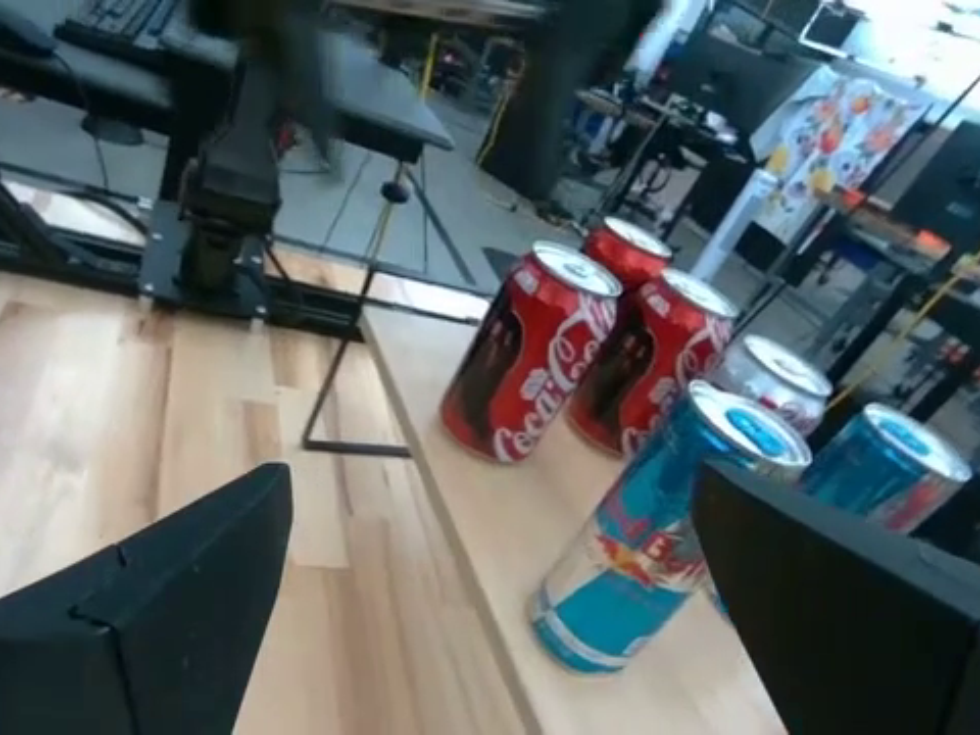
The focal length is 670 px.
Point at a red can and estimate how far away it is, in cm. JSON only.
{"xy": [550, 317], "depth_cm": 34.7}
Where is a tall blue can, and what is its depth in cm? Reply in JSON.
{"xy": [627, 574], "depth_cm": 26.7}
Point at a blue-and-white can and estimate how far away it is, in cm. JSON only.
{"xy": [889, 470], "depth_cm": 30.7}
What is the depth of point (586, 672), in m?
0.299
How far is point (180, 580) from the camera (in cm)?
7.0
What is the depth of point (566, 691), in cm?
28.7
